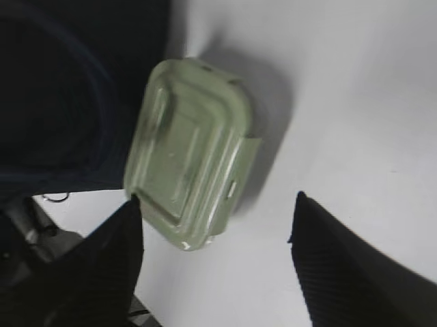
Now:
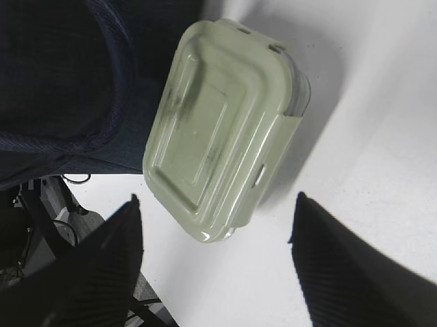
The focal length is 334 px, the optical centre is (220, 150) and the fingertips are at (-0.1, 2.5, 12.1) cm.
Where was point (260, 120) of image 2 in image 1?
[227, 143]
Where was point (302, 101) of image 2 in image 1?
[260, 123]
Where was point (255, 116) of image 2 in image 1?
[222, 140]
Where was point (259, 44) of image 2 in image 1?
[220, 80]
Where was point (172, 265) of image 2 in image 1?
[156, 274]
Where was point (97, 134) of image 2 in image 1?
[88, 161]
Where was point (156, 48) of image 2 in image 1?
[128, 81]
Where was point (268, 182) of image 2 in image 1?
[238, 195]
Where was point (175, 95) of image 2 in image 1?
[150, 122]
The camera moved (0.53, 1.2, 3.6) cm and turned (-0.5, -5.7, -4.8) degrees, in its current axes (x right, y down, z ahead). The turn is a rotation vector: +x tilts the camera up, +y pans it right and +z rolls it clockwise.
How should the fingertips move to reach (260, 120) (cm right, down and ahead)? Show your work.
In image 1: (227, 143)
Lens distortion: small
Without the rotation = (227, 143) rotated by (0.5, 5.7, 4.8) degrees = (261, 142)
Disparity in y = 142 - 120 = 22 px
Pixels from centre = 142 - 150 = -8 px
Depth = (focal length * move down - pixels from centre * move ahead) / disparity = (334 * 1.2 - (-8) * 3.6) / 22 = (400.8 - (-28.8)) / 22 = 429.6 / 22 = 19.5 cm
Right of the camera = (x - centre x) * depth / focal length = (260 - 220) * 19.5 / 334 = 2.3 cm
Down from the camera = (y - centre y) * depth / focal length = (120 - 150) * 19.5 / 334 = -1.8 cm
Offset = (right, down, depth) - fingertips = (2.3, -1.8, 19.5) - (-0.1, 2.5, 12.1) = (2.4, -4.3, 7.4) cm
Between the fingers? no
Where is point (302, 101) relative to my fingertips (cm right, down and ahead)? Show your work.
In image 1: (260, 123)
Lens distortion: small
Without the rotation = (260, 123) rotated by (0.5, 5.7, 4.8) degrees = (297, 124)
Disparity in y = 124 - 101 = 23 px
Pixels from centre = 124 - 150 = -26 px
Depth = (focal length * move down - pixels from centre * move ahead) / disparity = (334 * 1.2 - (-26) * 3.6) / 23 = (400.8 - (-93.6)) / 23 = 494.4 / 23 = 21.5 cm
Right of the camera = (x - centre x) * depth / focal length = (302 - 220) * 21.5 / 334 = 5.3 cm
Down from the camera = (y - centre y) * depth / focal length = (101 - 150) * 21.5 / 334 = -3.2 cm
Offset = (right, down, depth) - fingertips = (5.3, -3.2, 21.5) - (-0.1, 2.5, 12.1) = (5.4, -5.7, 9.4) cm
Between the fingers? no
